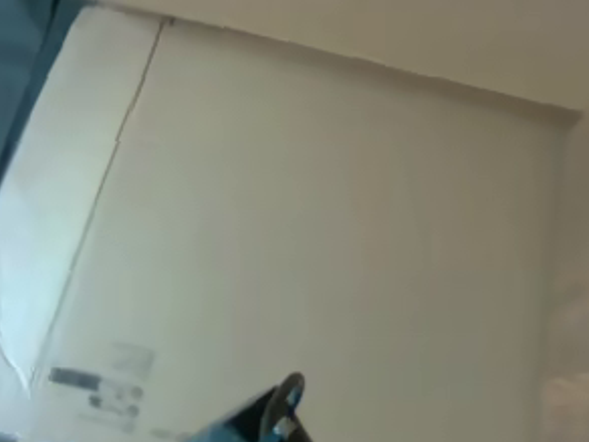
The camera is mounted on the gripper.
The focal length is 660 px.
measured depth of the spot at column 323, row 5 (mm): 828
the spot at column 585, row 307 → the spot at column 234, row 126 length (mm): 556
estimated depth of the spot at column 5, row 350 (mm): 906
